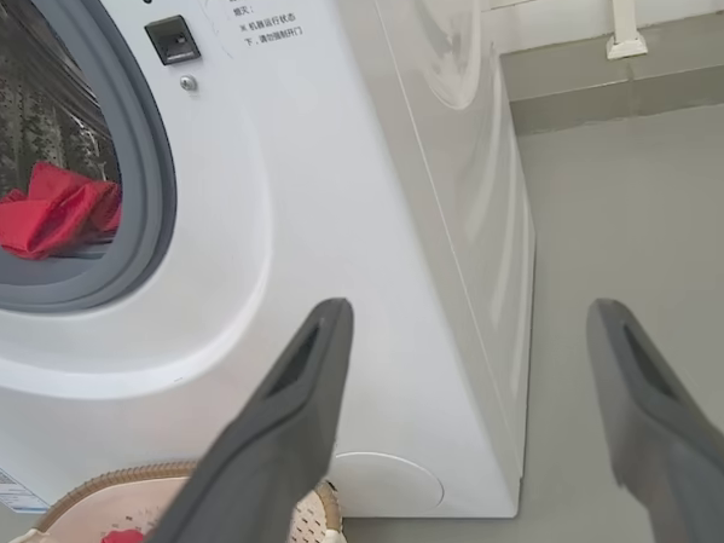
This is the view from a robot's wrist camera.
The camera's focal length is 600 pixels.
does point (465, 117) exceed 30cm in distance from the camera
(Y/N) Y
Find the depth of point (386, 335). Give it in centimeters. around 39.5cm
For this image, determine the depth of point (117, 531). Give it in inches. around 23.3in
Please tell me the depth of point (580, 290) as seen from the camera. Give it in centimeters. around 74.2cm
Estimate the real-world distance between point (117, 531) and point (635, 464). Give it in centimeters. around 61.7cm
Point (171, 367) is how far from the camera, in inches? around 19.6in
